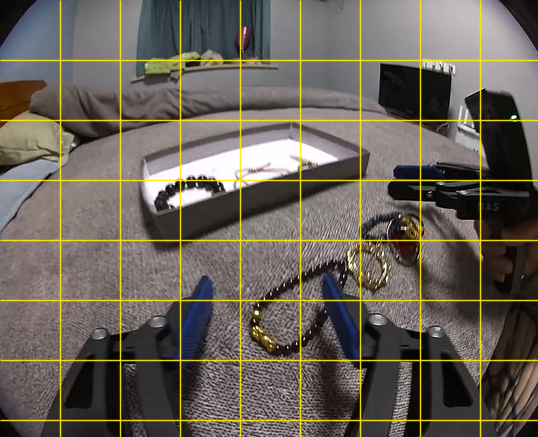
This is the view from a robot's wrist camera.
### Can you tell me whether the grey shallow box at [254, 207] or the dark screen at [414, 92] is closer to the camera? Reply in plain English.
The grey shallow box.

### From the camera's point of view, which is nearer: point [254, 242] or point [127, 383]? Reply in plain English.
It's point [127, 383].

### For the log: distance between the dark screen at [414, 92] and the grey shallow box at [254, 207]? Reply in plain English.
That's roughly 191.5 centimeters.

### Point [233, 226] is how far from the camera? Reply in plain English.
I'd say 19.4 centimeters.

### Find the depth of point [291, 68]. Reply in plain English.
Close to 216.6 centimeters.

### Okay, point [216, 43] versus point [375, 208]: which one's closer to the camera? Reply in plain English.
That would be point [375, 208].

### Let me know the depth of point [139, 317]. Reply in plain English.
It's about 11.1 centimeters away.

